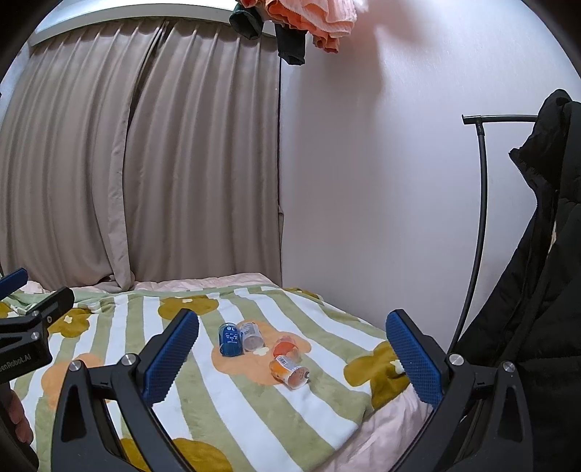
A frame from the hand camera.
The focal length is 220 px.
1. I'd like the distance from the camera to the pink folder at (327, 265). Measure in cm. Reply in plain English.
I don't see any pink folder in this image.
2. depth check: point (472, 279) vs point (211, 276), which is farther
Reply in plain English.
Out of point (472, 279) and point (211, 276), the one further from the camera is point (211, 276).
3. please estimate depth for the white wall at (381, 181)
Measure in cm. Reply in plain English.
The camera sees the white wall at (381, 181) at a depth of 82 cm.
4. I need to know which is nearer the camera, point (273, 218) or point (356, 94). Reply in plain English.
Point (273, 218) and point (356, 94) differ in depth, and the closer of them is point (356, 94).
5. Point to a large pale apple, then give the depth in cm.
I can't see the large pale apple here.
